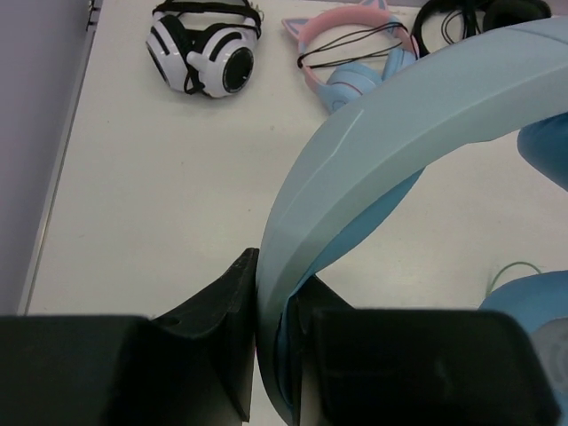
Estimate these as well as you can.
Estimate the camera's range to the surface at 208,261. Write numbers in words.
Forty-eight centimetres
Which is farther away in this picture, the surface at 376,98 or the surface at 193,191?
The surface at 193,191
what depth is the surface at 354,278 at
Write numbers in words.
Forty-seven centimetres
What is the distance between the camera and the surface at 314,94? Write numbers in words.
Fifty-four centimetres
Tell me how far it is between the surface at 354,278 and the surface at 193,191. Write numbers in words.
Twenty-six centimetres
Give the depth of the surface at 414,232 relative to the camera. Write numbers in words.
Forty-nine centimetres
